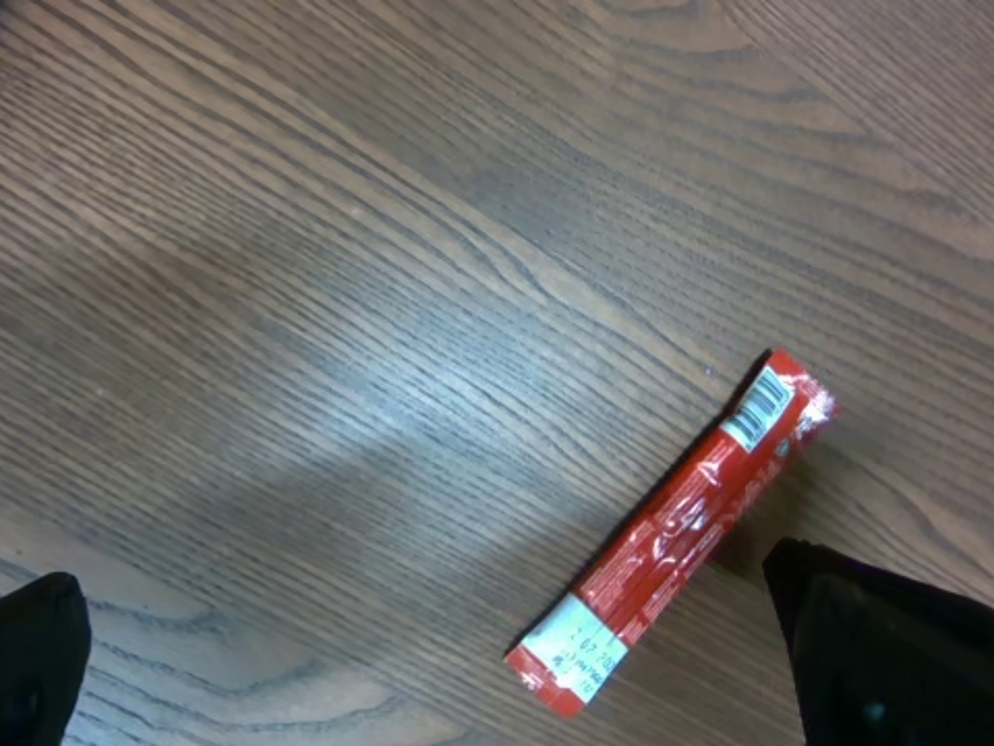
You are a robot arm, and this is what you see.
How should I move — left/right, up/down — so the gripper aims at the red packet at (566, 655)?
Answer: 47 millimetres to the right, then 119 millimetres down.
If the hand keeps moving straight where it points, how far until the fingertips are level with the red packet?
Answer: 96 millimetres.
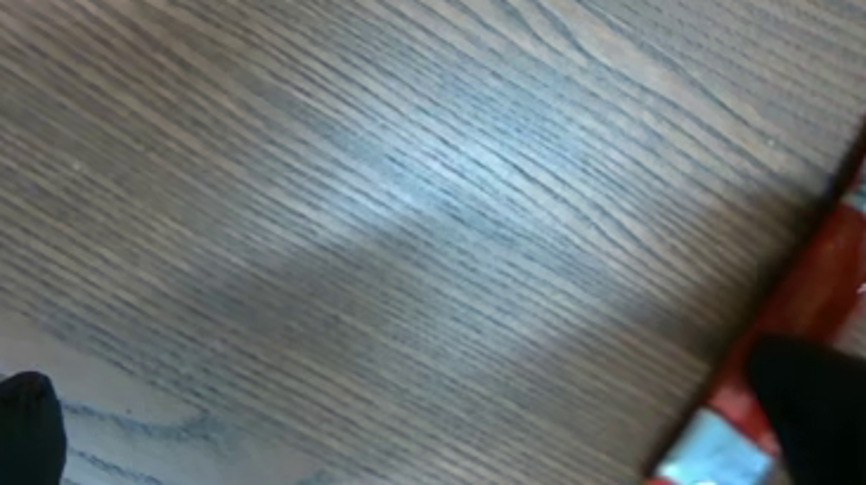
How should I move — left/right, up/down — so the gripper aims at the long red snack packet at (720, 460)?
Answer: 86 millimetres to the right, then 128 millimetres down.
If the hand keeps moving straight where it points, how far until the fingertips are level with the long red snack packet?
Answer: 107 millimetres.
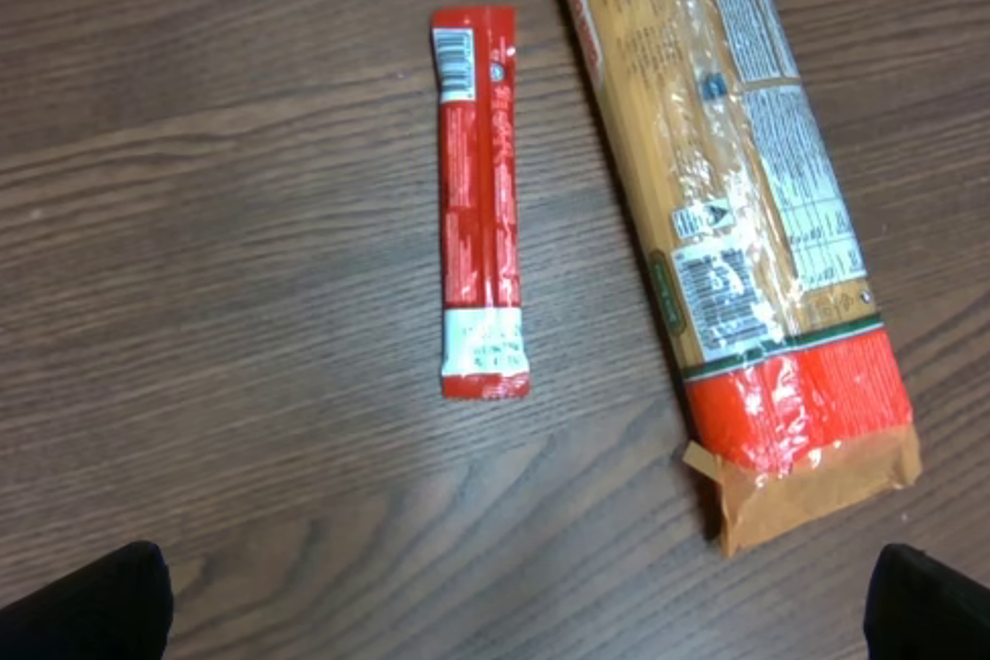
How should I move — left/right, up/down — so the gripper aims at the red packet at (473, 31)?
Answer: 14 millimetres to the left, then 69 millimetres up.
If the hand keeps moving straight where it points, how far until the fingertips are level with the red packet?
Answer: 221 millimetres.
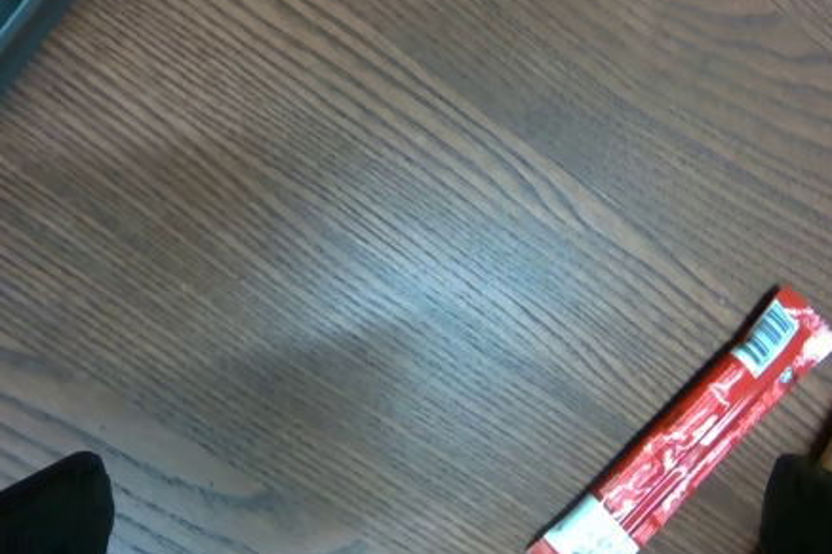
How should I move — left/right, up/down — so the gripper aims at the red packet at (589, 545)?
Answer: 62 millimetres to the right, then 127 millimetres down.
If the hand keeps moving straight where it points, how far until the fingertips are level with the red packet at (589, 545)?
Answer: 95 millimetres.
